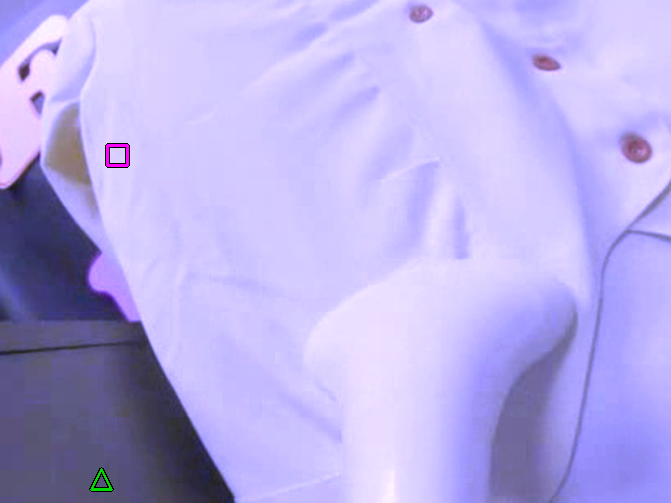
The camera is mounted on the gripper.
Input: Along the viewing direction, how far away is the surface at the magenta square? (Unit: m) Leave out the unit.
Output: 0.315
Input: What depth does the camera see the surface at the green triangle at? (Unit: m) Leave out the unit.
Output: 0.182
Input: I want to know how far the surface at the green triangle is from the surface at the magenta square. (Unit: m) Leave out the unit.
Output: 0.219
